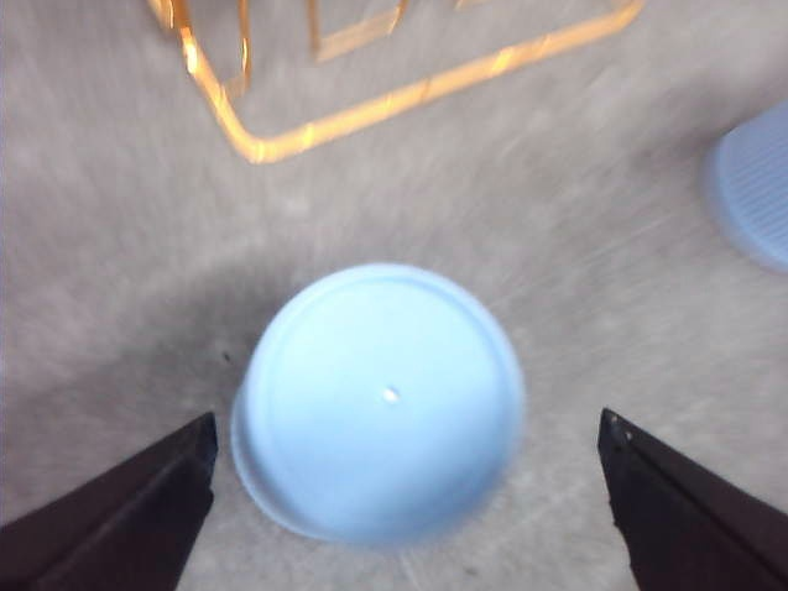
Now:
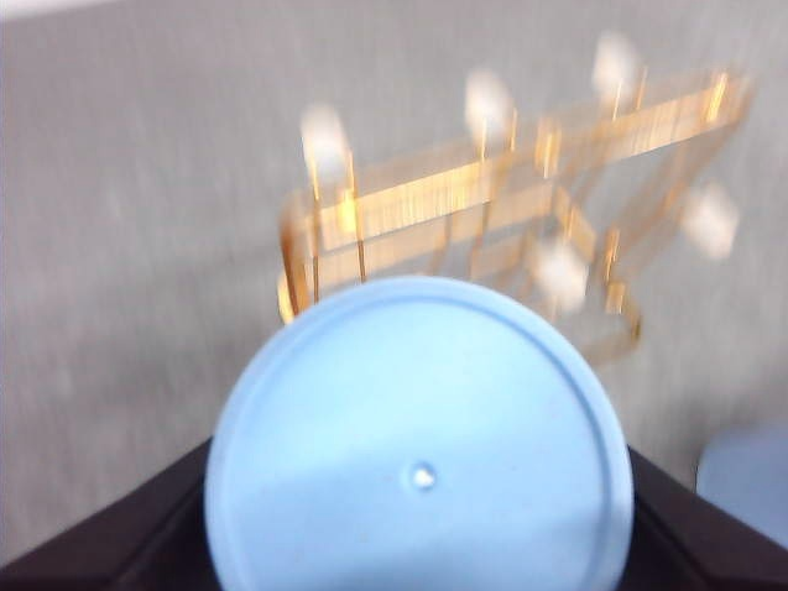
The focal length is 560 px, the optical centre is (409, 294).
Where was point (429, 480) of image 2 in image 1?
moved
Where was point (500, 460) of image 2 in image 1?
moved
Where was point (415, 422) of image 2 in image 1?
moved
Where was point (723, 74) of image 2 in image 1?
out of view
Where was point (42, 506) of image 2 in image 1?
out of view
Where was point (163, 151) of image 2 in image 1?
out of view
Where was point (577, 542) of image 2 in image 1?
moved
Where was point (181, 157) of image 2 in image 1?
out of view
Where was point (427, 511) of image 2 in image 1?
moved
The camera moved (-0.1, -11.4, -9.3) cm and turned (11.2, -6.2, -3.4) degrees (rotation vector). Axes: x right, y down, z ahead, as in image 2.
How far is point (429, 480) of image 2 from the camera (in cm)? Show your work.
Same point in image 1: it moved, so can't triangulate
Depth by eye ~ 8.4 cm
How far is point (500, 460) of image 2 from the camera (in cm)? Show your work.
Same point in image 1: it moved, so can't triangulate
Depth by eye ~ 8.5 cm
